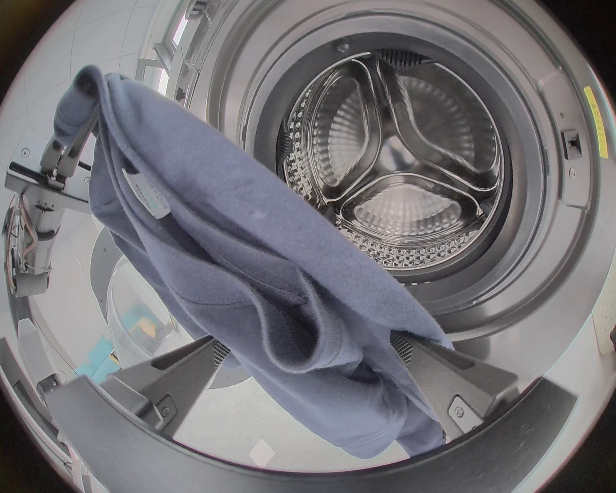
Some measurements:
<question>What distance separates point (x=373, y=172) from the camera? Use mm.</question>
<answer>Around 375 millimetres.</answer>
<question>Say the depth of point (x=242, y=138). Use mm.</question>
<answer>168 millimetres, roughly.</answer>
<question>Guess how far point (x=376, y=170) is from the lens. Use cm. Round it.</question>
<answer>Roughly 37 centimetres from the viewpoint.</answer>
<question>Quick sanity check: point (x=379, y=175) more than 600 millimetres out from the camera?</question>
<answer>No.</answer>
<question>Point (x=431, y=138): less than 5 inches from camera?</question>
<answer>No.</answer>
